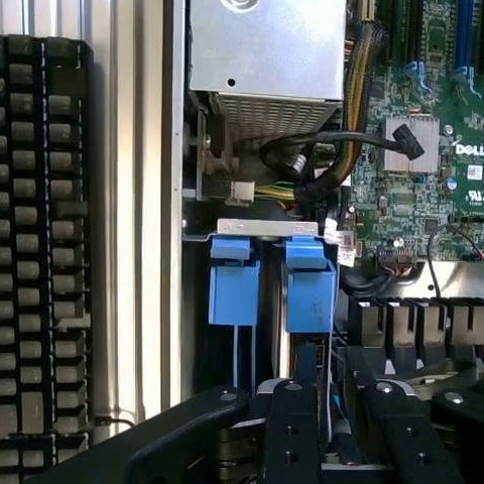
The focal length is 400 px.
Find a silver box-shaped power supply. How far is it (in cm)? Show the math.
Location: (265, 55)
Opposite edges: (191, 71), (343, 71)
Apparent span = 343 - 191 = 152 px
Physical span: about 6.1 cm
Distance = focal length * physical span / apparent span = 400 * 6.1 / 152 = 16.1 cm
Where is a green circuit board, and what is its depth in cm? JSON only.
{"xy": [474, 191], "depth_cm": 33.2}
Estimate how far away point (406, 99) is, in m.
0.316
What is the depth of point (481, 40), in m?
0.318
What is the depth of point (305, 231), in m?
0.177
